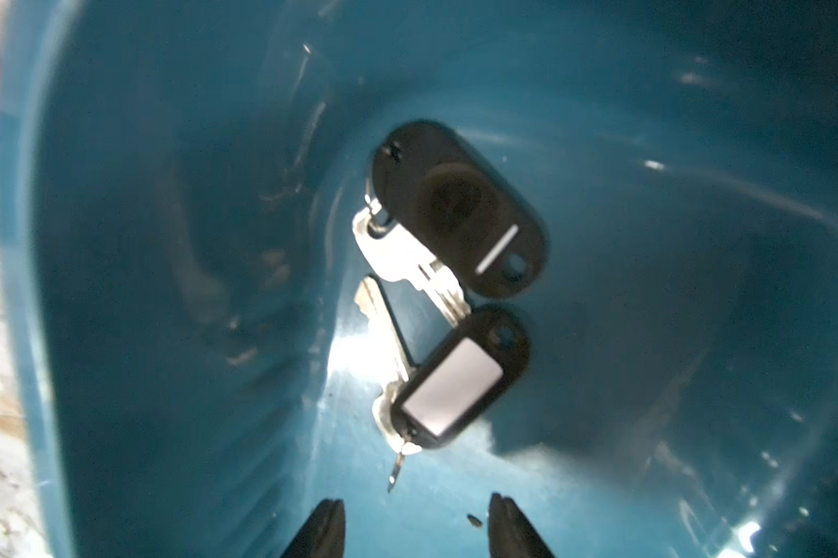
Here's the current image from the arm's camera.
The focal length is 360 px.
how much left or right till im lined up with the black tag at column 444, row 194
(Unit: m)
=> 0.006 metres to the right
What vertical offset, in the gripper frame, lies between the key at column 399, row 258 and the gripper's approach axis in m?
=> 0.058 metres up
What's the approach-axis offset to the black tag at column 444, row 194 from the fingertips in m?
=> 0.025 metres
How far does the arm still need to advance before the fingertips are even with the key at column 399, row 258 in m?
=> 0.029 metres
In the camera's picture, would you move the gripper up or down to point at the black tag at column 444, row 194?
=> up
